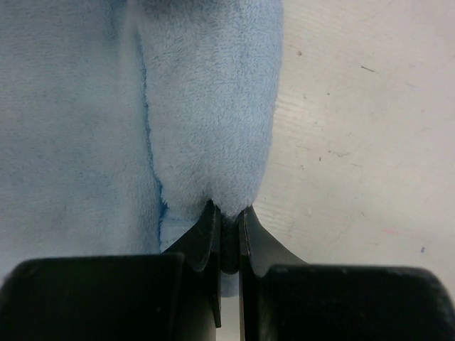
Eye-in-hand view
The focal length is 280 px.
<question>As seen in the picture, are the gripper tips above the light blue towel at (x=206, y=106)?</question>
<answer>Nope</answer>
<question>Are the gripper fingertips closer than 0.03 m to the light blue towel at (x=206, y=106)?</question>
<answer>Nope</answer>
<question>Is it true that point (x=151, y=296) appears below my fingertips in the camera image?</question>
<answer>Yep</answer>
